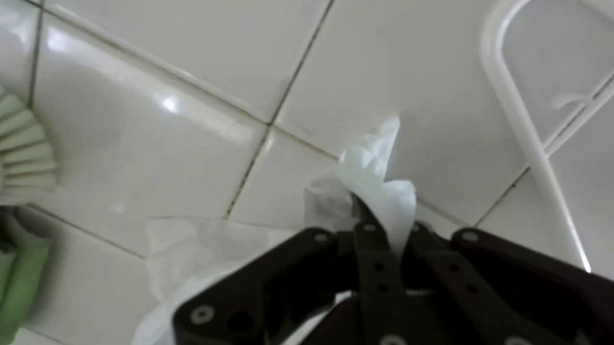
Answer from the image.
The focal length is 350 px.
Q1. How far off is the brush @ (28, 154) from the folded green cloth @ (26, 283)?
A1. 0.087 m

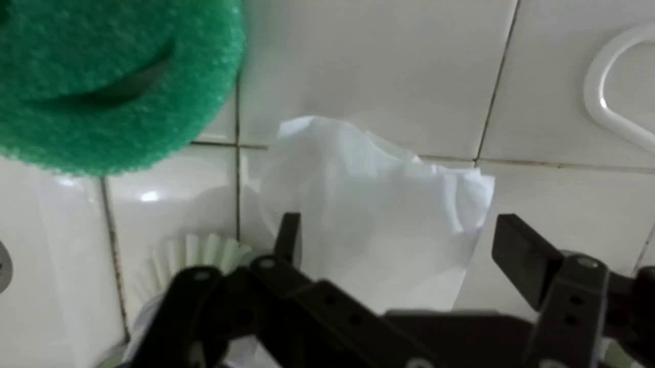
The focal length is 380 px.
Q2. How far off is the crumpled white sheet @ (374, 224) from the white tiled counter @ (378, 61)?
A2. 0.071 m

